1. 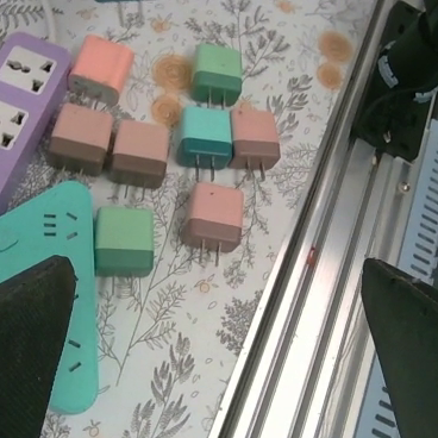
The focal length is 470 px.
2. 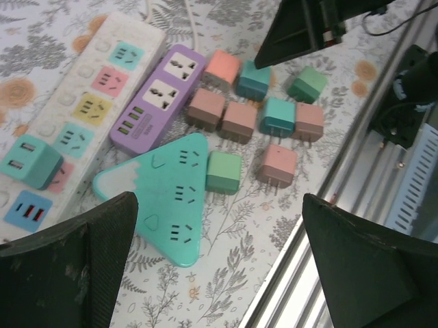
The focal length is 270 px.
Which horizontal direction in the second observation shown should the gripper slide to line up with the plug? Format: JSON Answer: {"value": "left"}
